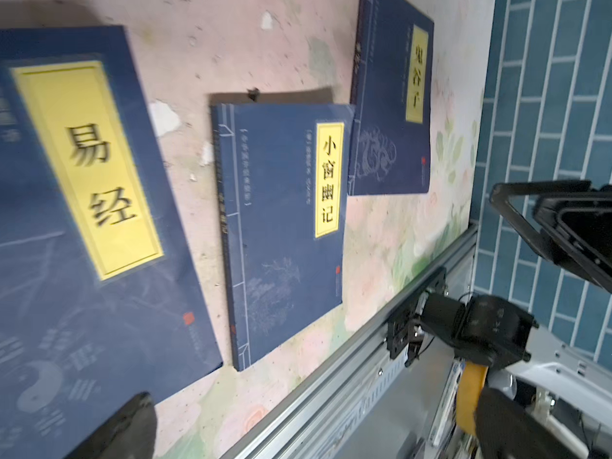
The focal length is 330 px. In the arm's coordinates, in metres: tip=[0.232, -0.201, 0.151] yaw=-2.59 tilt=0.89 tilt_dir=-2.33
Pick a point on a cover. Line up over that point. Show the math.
Cover: pixel (32, 310)
Where the gripper would land: (137, 271)
Offset right in the picture ≈ -0.043 m
Offset up in the picture ≈ -0.003 m
Picture right, in the arm's axes = (cos(yaw), sin(yaw)) = (cos(-2.59), sin(-2.59)) = (-0.852, -0.524)
Picture up, in the arm's axes = (-sin(yaw), cos(yaw)) = (0.524, -0.852)
Move = offset right × picture right + offset up × picture up = -0.043 × (-0.852, -0.524) + (-0.003) × (0.524, -0.852) = (0.035, 0.025) m
Goal = tip + move = (0.232, -0.201) + (0.035, 0.025) = (0.267, -0.176) m
Length of the move = √(0.035² + 0.025²) = 0.043 m
Lined up already (within 0.02 m)? 0.043 ≥ 0.02, so no
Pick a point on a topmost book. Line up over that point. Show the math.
Topmost book: pixel (390, 95)
Where the gripper would land: (137, 271)
Offset right in the picture ≈ 0.258 m
Offset up in the picture ≈ 0.089 m
Picture right, in the arm's axes = (cos(yaw), sin(yaw)) = (cos(-2.59), sin(-2.59)) = (-0.852, -0.524)
Picture up, in the arm's axes = (-sin(yaw), cos(yaw)) = (0.524, -0.852)
Move = offset right × picture right + offset up × picture up = 0.258 × (-0.852, -0.524) + 0.089 × (0.524, -0.852) = (-0.173, -0.211) m
Goal = tip + move = (0.232, -0.201) + (-0.173, -0.211) = (0.059, -0.412) m
Length of the move = √((-0.173)² + (-0.211)²) = 0.273 m
Lined up already (within 0.02 m)? 0.273 ≥ 0.02, so no
